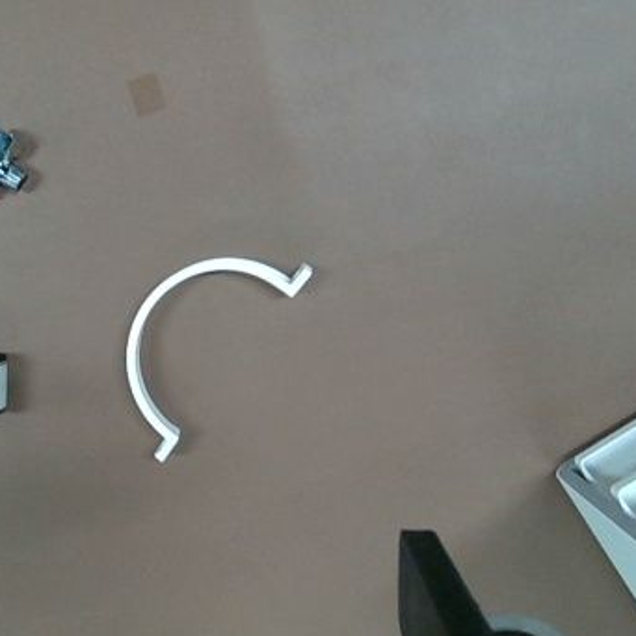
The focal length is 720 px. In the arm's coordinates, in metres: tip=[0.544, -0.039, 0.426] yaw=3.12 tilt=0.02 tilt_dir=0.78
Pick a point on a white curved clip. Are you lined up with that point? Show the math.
White curved clip: pixel (238, 266)
Spot straight below the gripper: (229, 298)
Offset right in the image ≈ 0.008 m
Offset up in the image ≈ 0.026 m
Image right, in the arm's axes = (cos(yaw), sin(yaw)) = (cos(3.12), sin(3.12)) = (-1.000, 0.022)
Image up, in the arm's axes = (-sin(yaw), cos(yaw)) = (-0.022, -1.000)
Move = offset right × image right + offset up × image up = 0.008 × (-1.000, 0.022) + 0.026 × (-0.022, -1.000) = (-0.009, -0.026) m
Target = tip + move = (0.544, -0.039) + (-0.009, -0.026) = (0.535, -0.065) m
Distance to move = √((-0.009)² + (-0.026)²) = 0.028 m
Lined up (within 0.02 m)? 0.028 ≥ 0.02, so no
